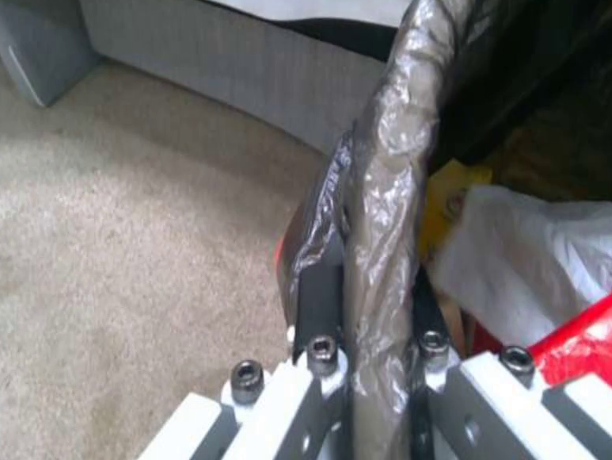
depth reading for the surface at [247, 231]:
57.2 centimeters
distance from the surface at [360, 47] to the surface at [208, 268]:
29.5 centimeters
Distance (the surface at [236, 262], the surface at [157, 245]):
11.5 centimeters
